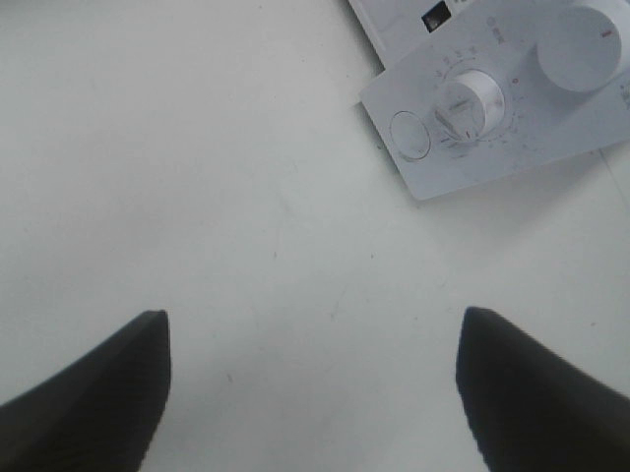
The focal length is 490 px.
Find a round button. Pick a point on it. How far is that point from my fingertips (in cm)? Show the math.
Where the fingertips would meet: pixel (315, 344), depth ≈ 12.0 cm
Round button: pixel (471, 100), depth ≈ 26.7 cm
Ahead = object depth - fingertip depth = 26.7 - 12.0 = 14.7 cm
Right of the fingertips ≈ 8.4 cm
Down from the fingertips ≈ -9.4 cm
Distance = √(ahead² + right² + down²) = √(14.7² + 8.4² + (-9.4)²) = 19.4 cm
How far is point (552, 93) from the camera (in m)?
0.25
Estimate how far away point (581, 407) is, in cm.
7.6
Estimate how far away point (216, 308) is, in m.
0.31
